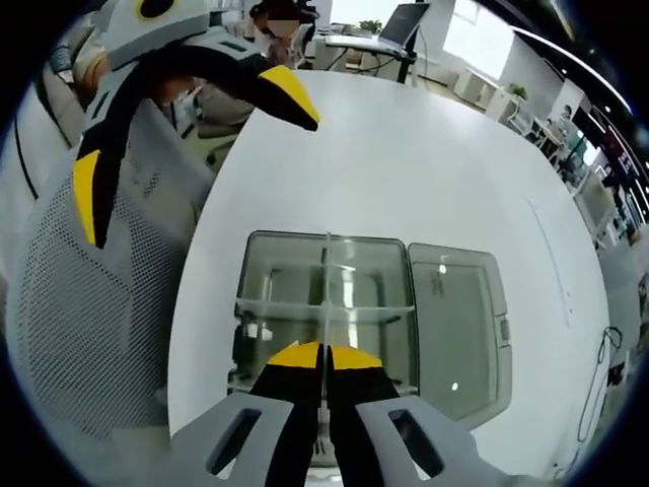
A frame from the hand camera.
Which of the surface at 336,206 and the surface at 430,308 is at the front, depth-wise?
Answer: the surface at 430,308
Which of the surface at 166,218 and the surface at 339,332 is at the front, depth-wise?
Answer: the surface at 339,332
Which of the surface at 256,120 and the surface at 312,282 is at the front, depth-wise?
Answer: the surface at 312,282
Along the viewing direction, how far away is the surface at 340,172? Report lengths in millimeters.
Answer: Roughly 249 millimetres.
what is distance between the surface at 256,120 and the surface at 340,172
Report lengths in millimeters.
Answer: approx 196 millimetres
